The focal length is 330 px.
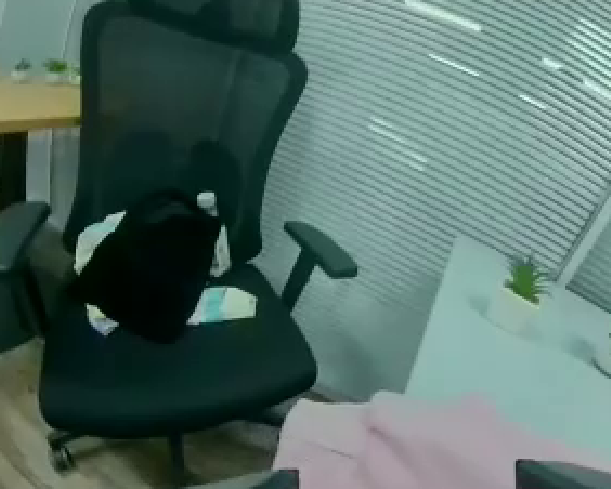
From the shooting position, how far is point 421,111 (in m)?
0.783

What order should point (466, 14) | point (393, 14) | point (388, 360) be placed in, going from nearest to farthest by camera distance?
point (466, 14)
point (393, 14)
point (388, 360)

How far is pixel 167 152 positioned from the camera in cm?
76.1

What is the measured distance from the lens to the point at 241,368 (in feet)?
1.907

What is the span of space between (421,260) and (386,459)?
2.525 ft

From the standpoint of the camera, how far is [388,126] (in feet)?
2.724

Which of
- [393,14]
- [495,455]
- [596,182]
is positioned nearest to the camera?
[495,455]

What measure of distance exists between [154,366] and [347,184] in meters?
0.645

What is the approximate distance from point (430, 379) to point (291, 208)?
2.764ft

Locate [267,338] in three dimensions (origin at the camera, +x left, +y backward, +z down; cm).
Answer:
(8.3, -66.6, 19.0)

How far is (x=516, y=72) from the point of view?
65.4 centimetres

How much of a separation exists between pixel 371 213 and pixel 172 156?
1.679 feet

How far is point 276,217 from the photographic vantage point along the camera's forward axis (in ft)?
3.427

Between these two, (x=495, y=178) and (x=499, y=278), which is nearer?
(x=499, y=278)

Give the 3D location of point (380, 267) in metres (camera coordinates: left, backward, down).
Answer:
(-0.210, -0.917, 0.062)

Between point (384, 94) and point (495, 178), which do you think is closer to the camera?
point (495, 178)

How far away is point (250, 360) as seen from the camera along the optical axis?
60.3 centimetres

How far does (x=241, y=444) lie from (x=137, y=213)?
661mm

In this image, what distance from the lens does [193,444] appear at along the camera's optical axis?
0.816 m

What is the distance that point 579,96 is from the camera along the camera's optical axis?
0.589m

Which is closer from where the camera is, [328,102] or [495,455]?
[495,455]

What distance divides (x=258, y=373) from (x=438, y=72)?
0.797 m

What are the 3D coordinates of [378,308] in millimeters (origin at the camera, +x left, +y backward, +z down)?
(-212, -945, 189)
